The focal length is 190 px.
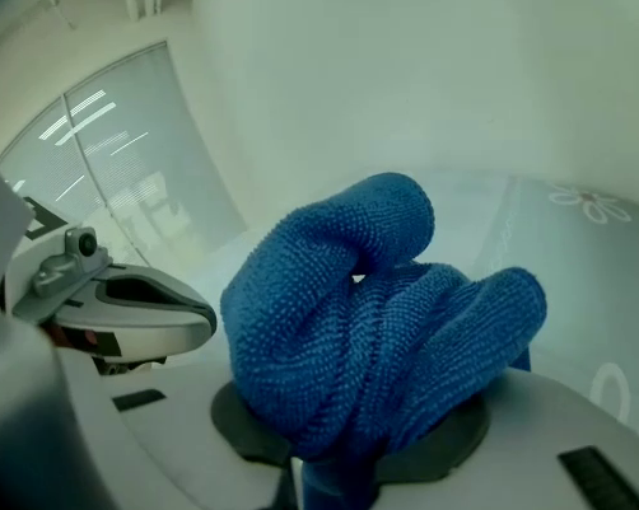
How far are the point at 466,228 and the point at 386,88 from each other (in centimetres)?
39.2

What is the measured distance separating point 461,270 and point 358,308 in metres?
0.152

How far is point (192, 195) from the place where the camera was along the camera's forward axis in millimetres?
1735

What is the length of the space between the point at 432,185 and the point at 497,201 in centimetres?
12.7

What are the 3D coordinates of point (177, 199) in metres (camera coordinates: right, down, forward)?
(-1.403, -0.517, 1.667)

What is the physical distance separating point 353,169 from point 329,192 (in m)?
0.200

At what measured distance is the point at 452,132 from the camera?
292 millimetres

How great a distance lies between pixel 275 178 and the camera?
1047 millimetres

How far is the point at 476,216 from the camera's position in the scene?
0.201 metres

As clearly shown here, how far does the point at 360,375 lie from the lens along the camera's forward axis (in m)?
0.060

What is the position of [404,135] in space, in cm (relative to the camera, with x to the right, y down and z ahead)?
(19.9, -29.3, 38.7)

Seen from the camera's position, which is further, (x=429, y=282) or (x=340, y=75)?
(x=340, y=75)

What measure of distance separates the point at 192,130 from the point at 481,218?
225.9 centimetres

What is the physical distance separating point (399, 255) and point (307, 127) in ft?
2.397

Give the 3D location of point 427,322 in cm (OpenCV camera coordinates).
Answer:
(3.9, 2.6, 6.2)

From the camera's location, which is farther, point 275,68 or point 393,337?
point 275,68

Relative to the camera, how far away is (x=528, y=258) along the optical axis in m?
0.126

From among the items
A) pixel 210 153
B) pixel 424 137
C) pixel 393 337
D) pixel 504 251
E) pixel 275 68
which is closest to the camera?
pixel 393 337

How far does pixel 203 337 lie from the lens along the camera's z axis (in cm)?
11.4

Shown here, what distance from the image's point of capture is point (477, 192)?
0.238 m

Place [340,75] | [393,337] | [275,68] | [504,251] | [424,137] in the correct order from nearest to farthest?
[393,337] → [504,251] → [424,137] → [340,75] → [275,68]

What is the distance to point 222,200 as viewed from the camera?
189.9 cm

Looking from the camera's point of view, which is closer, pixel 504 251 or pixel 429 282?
pixel 429 282
